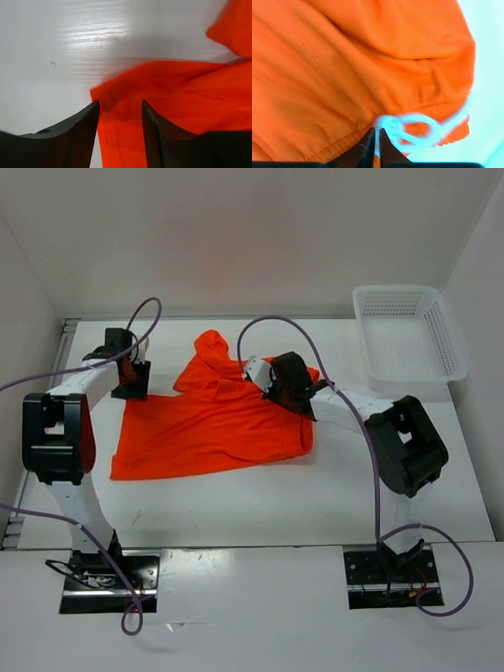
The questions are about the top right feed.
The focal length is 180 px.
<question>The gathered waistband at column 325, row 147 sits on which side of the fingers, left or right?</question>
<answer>left</answer>
